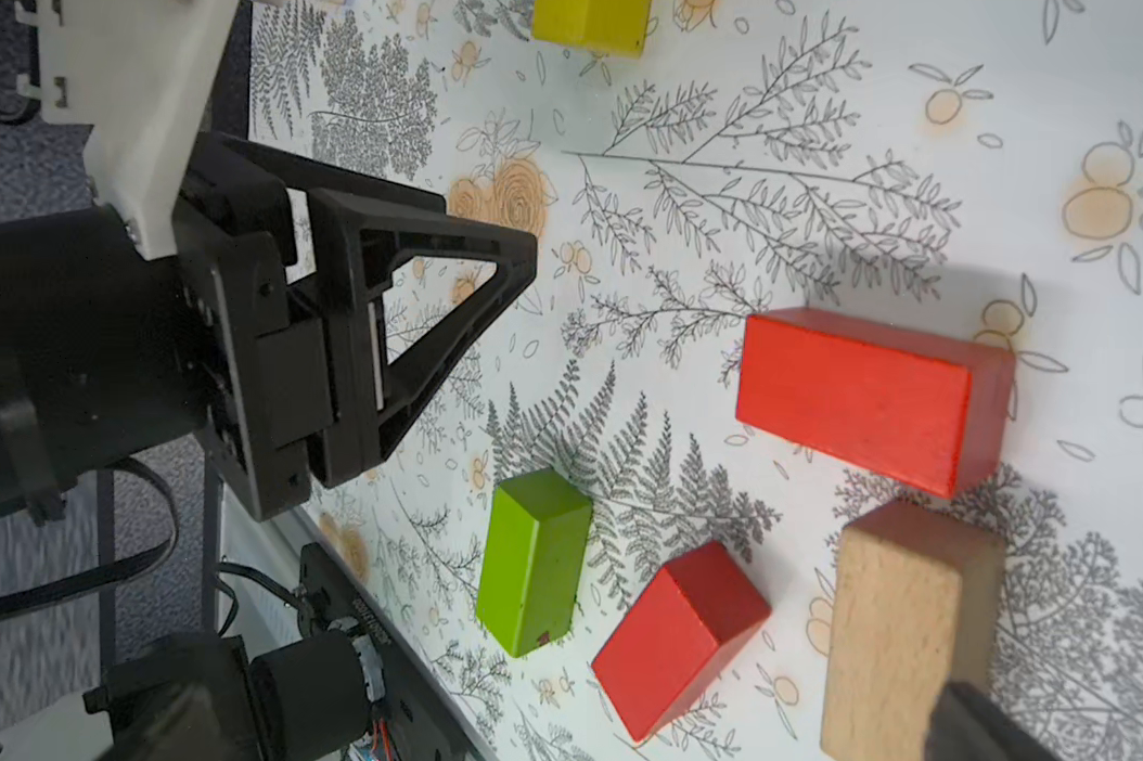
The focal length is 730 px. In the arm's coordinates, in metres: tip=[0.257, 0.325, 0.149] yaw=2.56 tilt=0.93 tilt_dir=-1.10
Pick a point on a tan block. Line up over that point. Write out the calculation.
Tan block: pixel (916, 572)
Spot straight below the gripper: (983, 502)
Offset right in the image ≈ -0.004 m
Offset up in the image ≈ -0.011 m
Image right, in the arm's axes = (cos(yaw), sin(yaw)) = (cos(2.56), sin(2.56)) = (-0.836, 0.549)
Image up, in the arm's axes = (-sin(yaw), cos(yaw)) = (-0.549, -0.836)
Move = offset right · image right + offset up · image up = -0.004 · (-0.836, 0.549) + (-0.011) · (-0.549, -0.836) = (0.009, 0.007) m
Goal = tip + move = (0.257, 0.325) + (0.009, 0.007) = (0.266, 0.332) m
Distance to move = √(0.009² + 0.007²) = 0.011 m
Lined up before moving (within 0.02 m)? 0.011 < 0.02, so yes
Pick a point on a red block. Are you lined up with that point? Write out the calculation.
Red block: pixel (888, 397)
Spot straight below the gripper: (983, 502)
Offset right in the image ≈ -0.011 m
Offset up in the image ≈ 0.028 m
Image right, in the arm's axes = (cos(yaw), sin(yaw)) = (cos(2.56), sin(2.56)) = (-0.836, 0.549)
Image up, in the arm's axes = (-sin(yaw), cos(yaw)) = (-0.549, -0.836)
Move = offset right · image right + offset up · image up = -0.011 · (-0.836, 0.549) + 0.028 · (-0.549, -0.836) = (-0.006, -0.029) m
Goal = tip + move = (0.257, 0.325) + (-0.006, -0.029) = (0.251, 0.296) m
Distance to move = √((-0.006)² + (-0.029)²) = 0.030 m
Lined up (within 0.02 m)? 0.030 ≥ 0.02, so no
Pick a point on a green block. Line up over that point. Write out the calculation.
Green block: pixel (541, 510)
Spot straight below the gripper: (983, 502)
Offset right in the image ≈ -0.148 m
Offset up in the image ≈ -0.033 m
Image right, in the arm's axes = (cos(yaw), sin(yaw)) = (cos(2.56), sin(2.56)) = (-0.836, 0.549)
Image up, in the arm's axes = (-sin(yaw), cos(yaw)) = (-0.549, -0.836)
Move = offset right · image right + offset up · image up = -0.148 · (-0.836, 0.549) + (-0.033) · (-0.549, -0.836) = (0.142, -0.054) m
Goal = tip + move = (0.257, 0.325) + (0.142, -0.054) = (0.399, 0.271) m
Distance to move = √(0.142² + (-0.054)²) = 0.152 m
Lined up before moving (within 0.02 m)? 0.152 ≥ 0.02, so no
